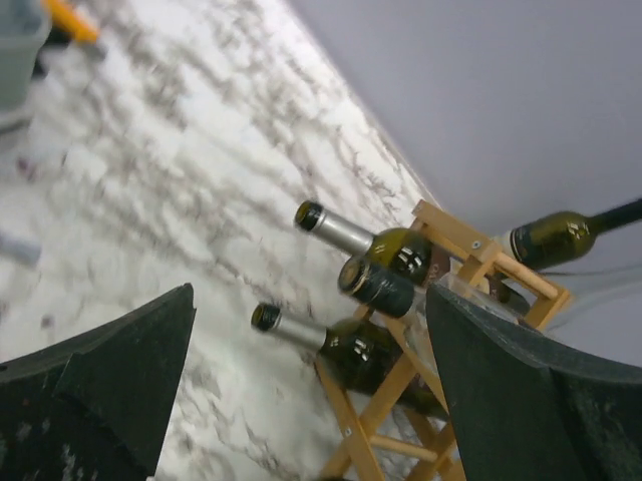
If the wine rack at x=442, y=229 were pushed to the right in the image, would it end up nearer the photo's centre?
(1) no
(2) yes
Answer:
1
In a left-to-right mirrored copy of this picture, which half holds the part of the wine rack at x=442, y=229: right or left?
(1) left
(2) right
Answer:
1
